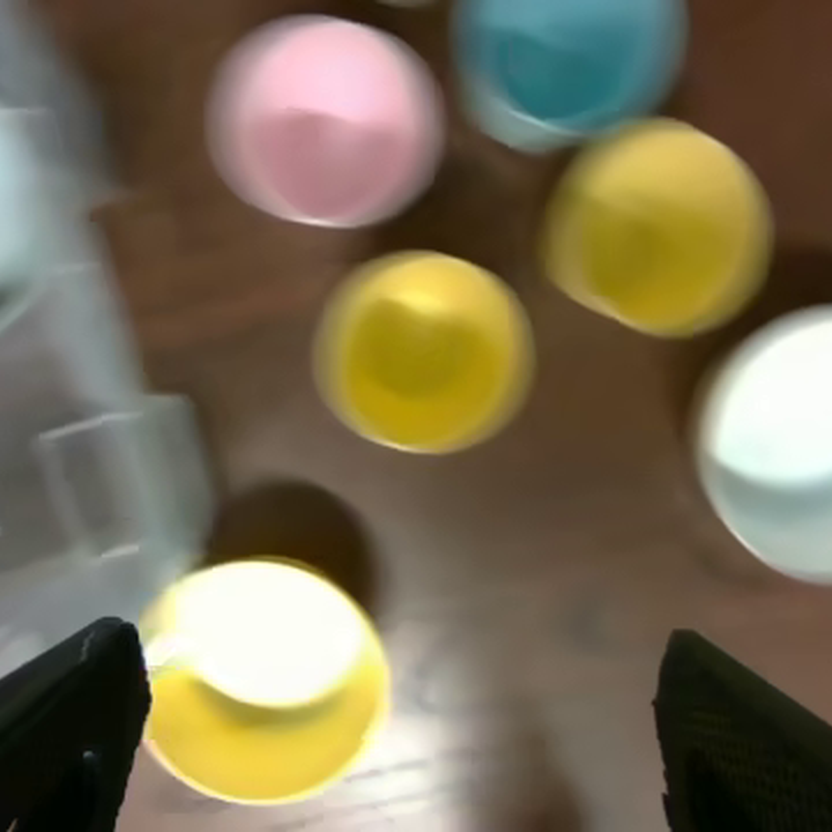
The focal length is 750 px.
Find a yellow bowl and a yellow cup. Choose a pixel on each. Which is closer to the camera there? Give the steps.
Yellow bowl: at (255, 754), depth ≈ 37.8 cm
Yellow cup: at (657, 243), depth ≈ 32.0 cm
Compare the depths: 32.0 < 37.8
Closer to the camera: yellow cup
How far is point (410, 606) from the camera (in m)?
0.390
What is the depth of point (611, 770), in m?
0.401
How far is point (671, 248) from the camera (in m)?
0.317
